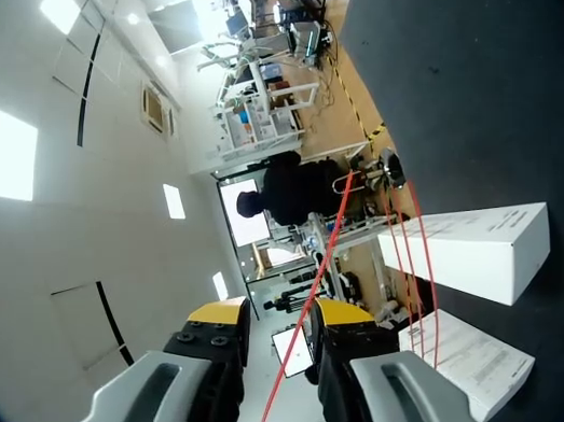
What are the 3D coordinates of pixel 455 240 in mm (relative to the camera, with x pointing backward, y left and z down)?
(-185, -180, 33)

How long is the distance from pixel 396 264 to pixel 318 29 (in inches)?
93.79

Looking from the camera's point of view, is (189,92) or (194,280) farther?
(189,92)

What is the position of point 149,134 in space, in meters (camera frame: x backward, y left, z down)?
(-3.061, 2.140, -1.223)

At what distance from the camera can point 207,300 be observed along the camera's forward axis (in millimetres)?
3736

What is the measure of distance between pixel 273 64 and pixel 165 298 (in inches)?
200.77

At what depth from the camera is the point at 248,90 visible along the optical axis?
471.0 cm

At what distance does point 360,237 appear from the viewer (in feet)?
6.22

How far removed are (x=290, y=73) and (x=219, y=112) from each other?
1780mm

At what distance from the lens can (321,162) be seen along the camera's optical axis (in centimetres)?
158.2

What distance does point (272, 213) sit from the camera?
5.289ft

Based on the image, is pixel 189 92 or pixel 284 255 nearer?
pixel 189 92

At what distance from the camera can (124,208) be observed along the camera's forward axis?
2.11 meters

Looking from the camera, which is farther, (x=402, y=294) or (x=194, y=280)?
(x=194, y=280)

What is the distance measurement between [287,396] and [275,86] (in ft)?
18.23

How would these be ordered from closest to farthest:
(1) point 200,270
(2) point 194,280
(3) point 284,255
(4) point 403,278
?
(4) point 403,278
(2) point 194,280
(1) point 200,270
(3) point 284,255

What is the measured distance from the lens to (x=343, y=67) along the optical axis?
72.70 inches

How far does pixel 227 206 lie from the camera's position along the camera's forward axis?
2169 mm

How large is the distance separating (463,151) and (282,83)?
15.392 ft

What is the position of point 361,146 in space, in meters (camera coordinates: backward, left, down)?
(-1.997, -0.756, -0.601)

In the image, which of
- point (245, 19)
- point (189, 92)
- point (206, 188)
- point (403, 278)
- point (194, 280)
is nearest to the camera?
point (245, 19)

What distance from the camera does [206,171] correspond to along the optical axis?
4860mm

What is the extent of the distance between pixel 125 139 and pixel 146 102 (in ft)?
3.70
